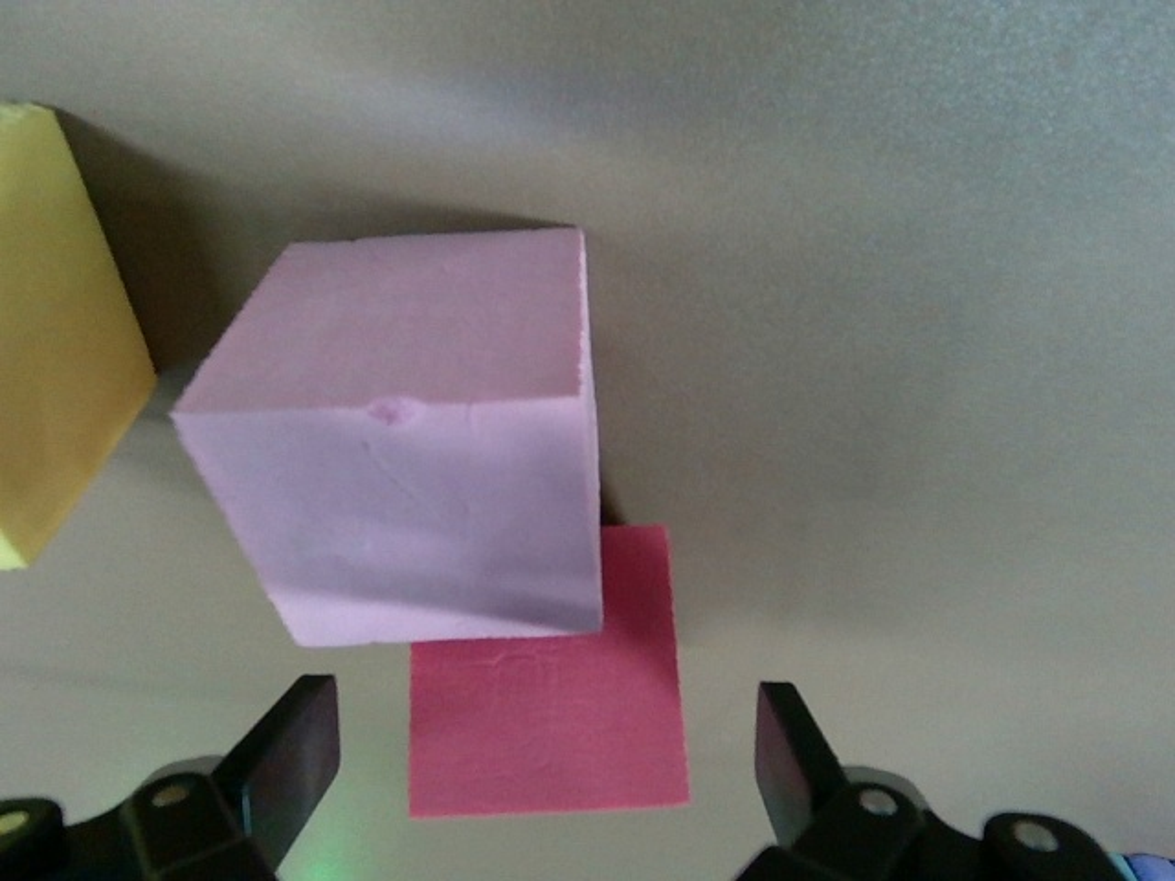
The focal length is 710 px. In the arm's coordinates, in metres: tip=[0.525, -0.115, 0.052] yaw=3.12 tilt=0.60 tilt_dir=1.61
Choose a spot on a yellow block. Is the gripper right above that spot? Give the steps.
Yellow block: at (57, 402)
Where the gripper would land: (548, 717)
Offset right in the picture: about -0.090 m
Offset up in the picture: about 0.075 m
Picture right, in the arm's axes = (cos(yaw), sin(yaw)) = (cos(3.12), sin(3.12)) = (-1.000, 0.022)
Picture up, in the arm's axes = (-sin(yaw), cos(yaw)) = (-0.022, -1.000)
Move = offset right * picture right + offset up * picture up = -0.090 * (-1.000, 0.022) + 0.075 * (-0.022, -1.000) = (0.088, -0.077) m
Goal = tip + move = (0.525, -0.115) + (0.088, -0.077) = (0.613, -0.192) m
Distance to move = sqrt(0.088^2 + (-0.077)^2) = 0.117 m
Lined up (within 0.02 m)? 0.117 >= 0.02, so no
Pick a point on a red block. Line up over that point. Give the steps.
Red block: at (548, 669)
Where the gripper would land: (548, 717)
Offset right in the picture: about 0.001 m
Offset up in the picture: about 0.014 m
Picture right, in the arm's axes = (cos(yaw), sin(yaw)) = (cos(3.12), sin(3.12)) = (-1.000, 0.022)
Picture up, in the arm's axes = (-sin(yaw), cos(yaw)) = (-0.022, -1.000)
Move = offset right * picture right + offset up * picture up = 0.001 * (-1.000, 0.022) + 0.014 * (-0.022, -1.000) = (-0.001, -0.014) m
Goal = tip + move = (0.525, -0.115) + (-0.001, -0.014) = (0.524, -0.129) m
Distance to move = sqrt((-0.001)^2 + (-0.014)^2) = 0.014 m
Lined up to begin with (within 0.02 m)? 0.014 < 0.02, so yes
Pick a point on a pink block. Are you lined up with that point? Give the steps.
Pink block: at (404, 459)
Where the gripper would land: (548, 717)
Offset right in the picture: about -0.019 m
Offset up in the picture: about 0.081 m
Picture right, in the arm's axes = (cos(yaw), sin(yaw)) = (cos(3.12), sin(3.12)) = (-1.000, 0.022)
Picture up, in the arm's axes = (-sin(yaw), cos(yaw)) = (-0.022, -1.000)
Move = offset right * picture right + offset up * picture up = -0.019 * (-1.000, 0.022) + 0.081 * (-0.022, -1.000) = (0.017, -0.081) m
Goal = tip + move = (0.525, -0.115) + (0.017, -0.081) = (0.542, -0.196) m
Distance to move = sqrt(0.017^2 + (-0.081)^2) = 0.083 m
Lined up (within 0.02 m)? 0.083 >= 0.02, so no
